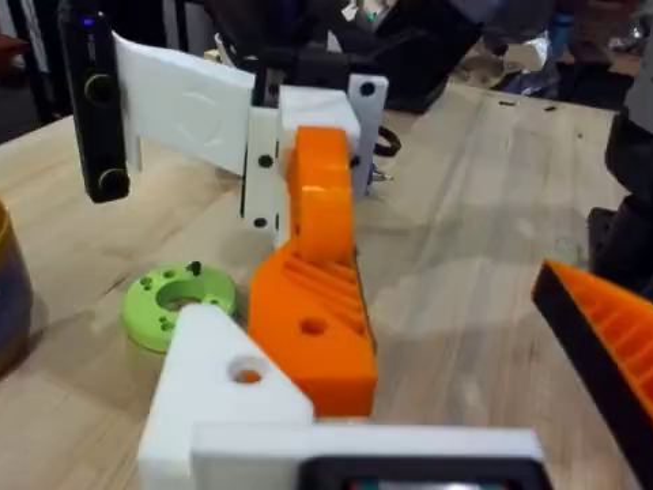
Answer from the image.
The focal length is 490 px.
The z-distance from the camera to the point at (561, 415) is 344 mm.
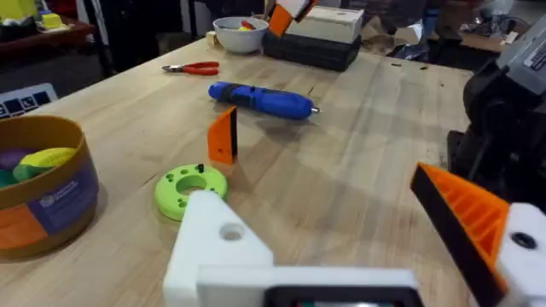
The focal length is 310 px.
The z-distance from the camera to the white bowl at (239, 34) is 792 mm.
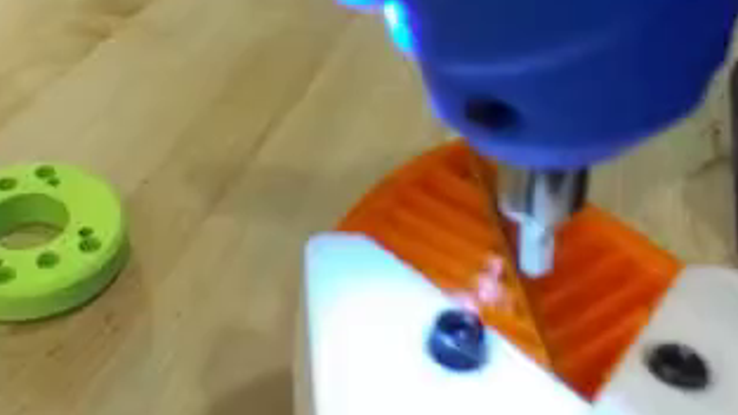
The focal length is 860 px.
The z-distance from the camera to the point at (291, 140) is 474 mm.
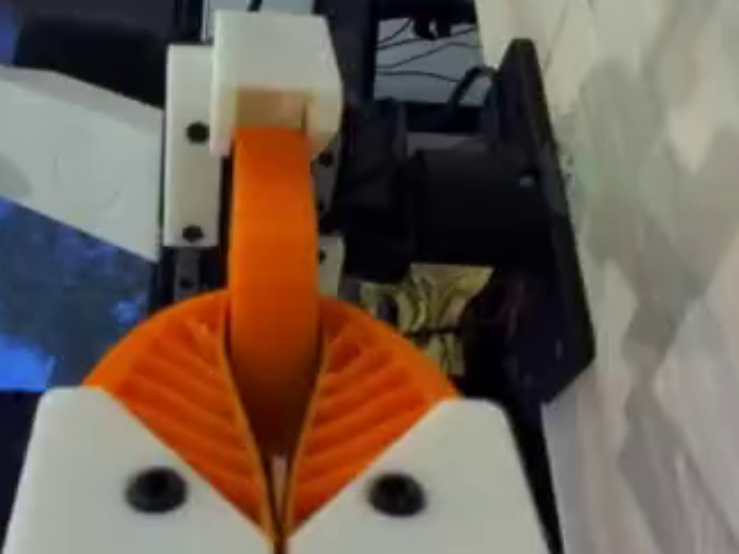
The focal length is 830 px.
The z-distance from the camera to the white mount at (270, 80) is 226 mm.
